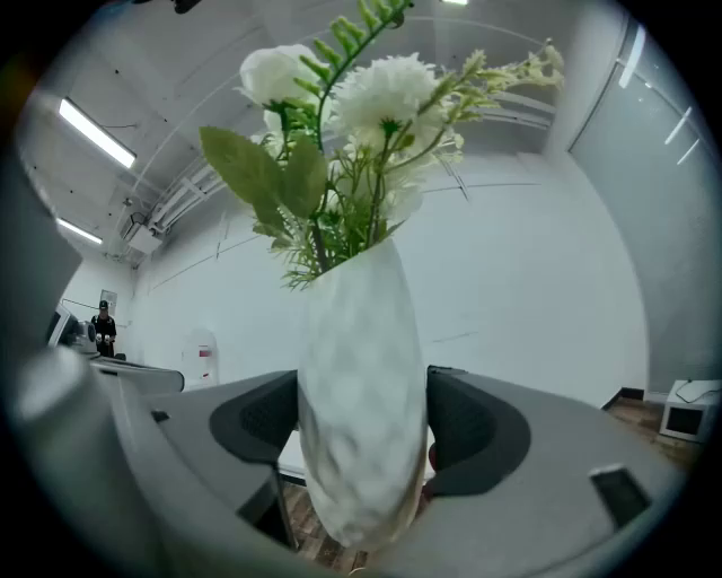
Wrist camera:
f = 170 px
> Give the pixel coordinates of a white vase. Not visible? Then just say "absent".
[358, 374]
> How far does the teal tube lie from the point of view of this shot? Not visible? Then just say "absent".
absent
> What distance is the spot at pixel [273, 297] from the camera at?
approximately 1.47 metres
